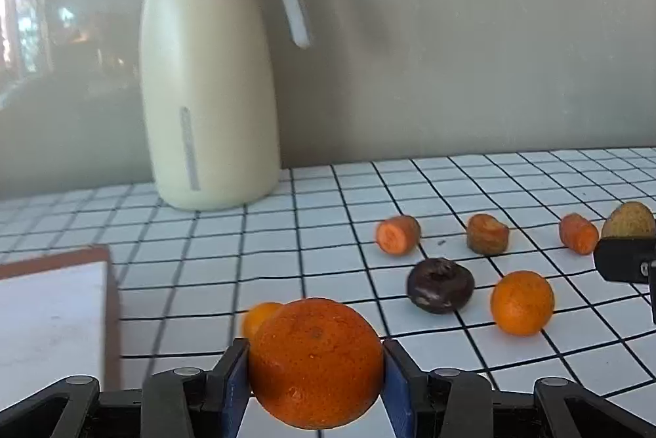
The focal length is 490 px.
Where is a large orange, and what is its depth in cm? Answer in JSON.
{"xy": [315, 358], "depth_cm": 12.6}
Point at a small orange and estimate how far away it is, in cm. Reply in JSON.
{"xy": [522, 299], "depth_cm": 26.2}
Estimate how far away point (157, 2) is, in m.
0.399
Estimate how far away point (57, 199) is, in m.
0.533
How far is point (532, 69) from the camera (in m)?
0.573
